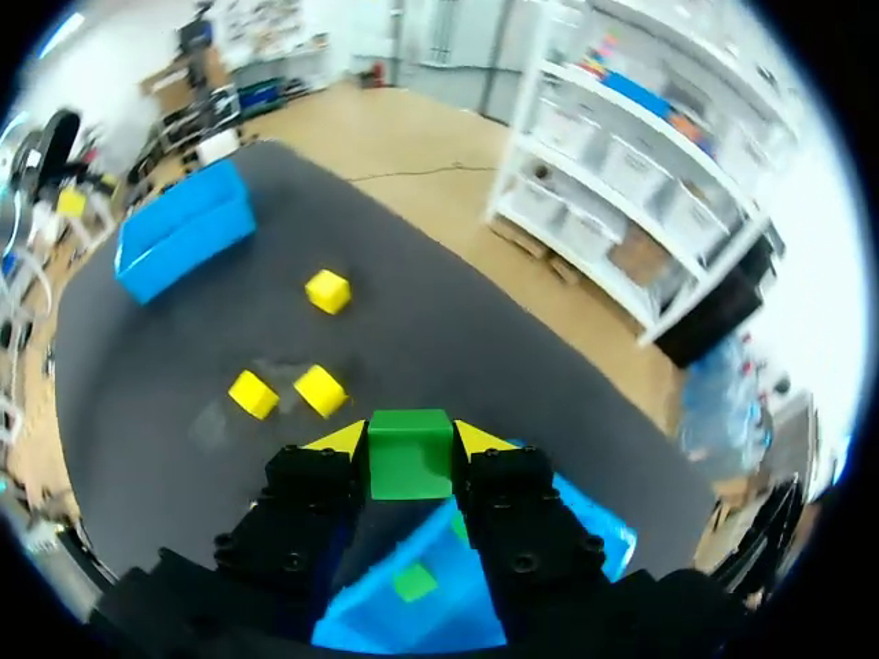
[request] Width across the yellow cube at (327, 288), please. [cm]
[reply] About 4.3 cm.
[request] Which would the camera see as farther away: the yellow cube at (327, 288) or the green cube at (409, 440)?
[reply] The yellow cube.
